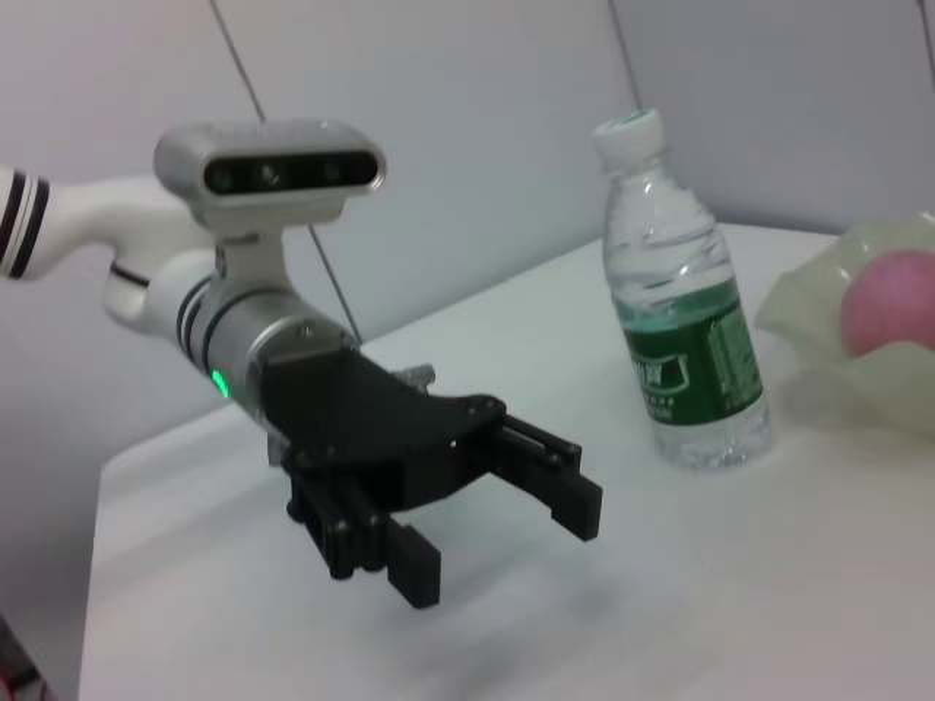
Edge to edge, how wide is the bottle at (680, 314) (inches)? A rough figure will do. 2 inches
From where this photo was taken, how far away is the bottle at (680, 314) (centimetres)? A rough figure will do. 40 centimetres
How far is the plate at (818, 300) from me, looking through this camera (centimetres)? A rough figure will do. 49 centimetres
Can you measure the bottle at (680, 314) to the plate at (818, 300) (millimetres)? 126 millimetres
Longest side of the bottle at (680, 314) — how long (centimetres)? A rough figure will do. 17 centimetres
